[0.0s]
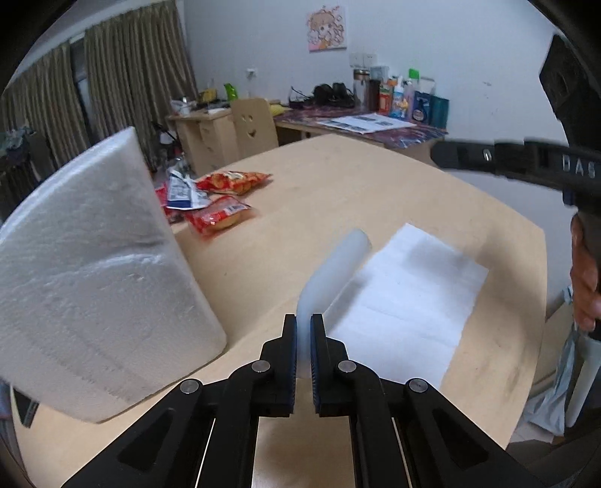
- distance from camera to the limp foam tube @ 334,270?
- ~146 millimetres
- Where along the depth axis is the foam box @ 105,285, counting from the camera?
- ~74 millimetres
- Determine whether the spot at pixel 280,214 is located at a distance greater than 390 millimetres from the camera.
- Nope
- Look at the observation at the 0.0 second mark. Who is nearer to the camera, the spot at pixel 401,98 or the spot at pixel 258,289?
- The spot at pixel 258,289
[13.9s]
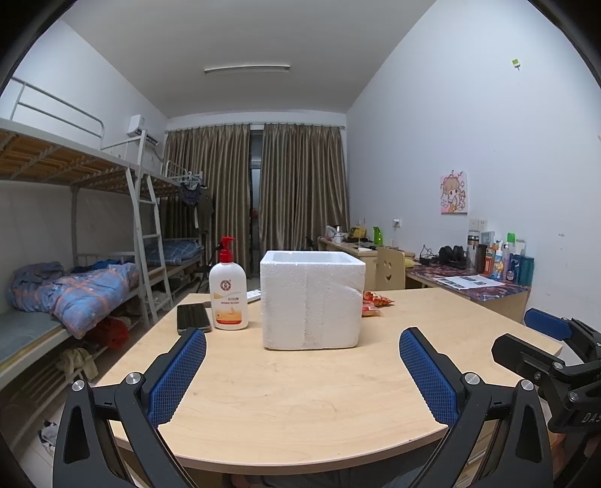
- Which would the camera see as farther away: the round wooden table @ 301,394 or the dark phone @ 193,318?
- The dark phone
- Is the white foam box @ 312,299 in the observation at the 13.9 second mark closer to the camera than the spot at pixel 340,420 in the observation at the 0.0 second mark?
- Nope
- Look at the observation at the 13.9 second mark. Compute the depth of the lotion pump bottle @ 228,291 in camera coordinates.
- ~450 millimetres
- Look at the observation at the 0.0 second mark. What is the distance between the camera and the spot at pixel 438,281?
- ~202 millimetres
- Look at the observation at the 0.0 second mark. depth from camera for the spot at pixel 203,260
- ~242 millimetres
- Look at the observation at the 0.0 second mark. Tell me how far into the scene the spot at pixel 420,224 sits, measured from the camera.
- ~267 millimetres
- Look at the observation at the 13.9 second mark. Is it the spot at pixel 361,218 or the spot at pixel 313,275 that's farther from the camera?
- The spot at pixel 361,218
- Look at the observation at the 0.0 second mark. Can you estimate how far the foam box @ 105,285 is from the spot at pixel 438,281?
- ~256 millimetres
